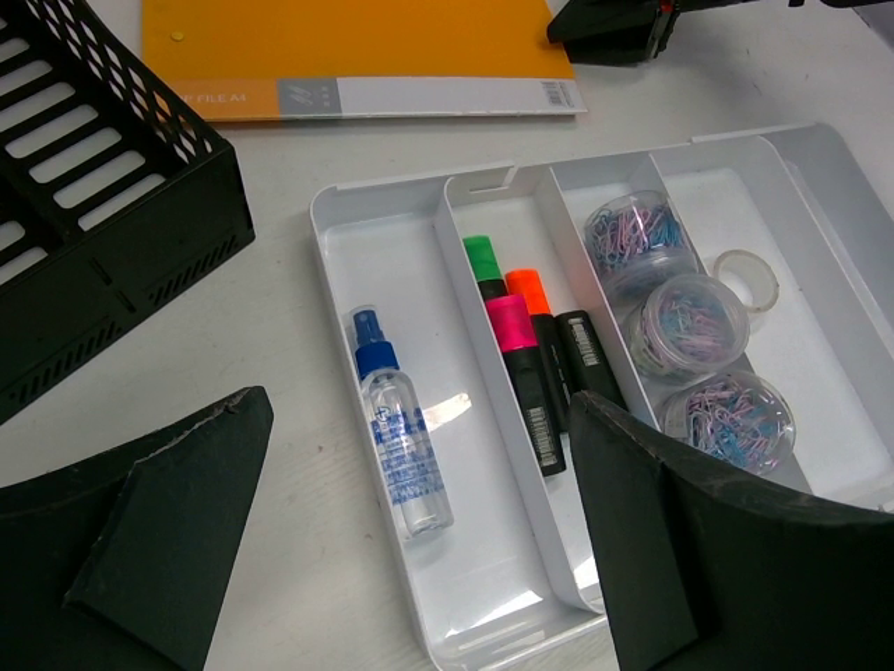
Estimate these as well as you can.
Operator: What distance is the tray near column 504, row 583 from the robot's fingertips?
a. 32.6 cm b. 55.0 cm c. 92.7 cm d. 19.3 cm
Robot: d
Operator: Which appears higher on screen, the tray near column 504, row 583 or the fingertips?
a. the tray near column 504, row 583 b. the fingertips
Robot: b
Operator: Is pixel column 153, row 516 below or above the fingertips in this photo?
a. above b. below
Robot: b
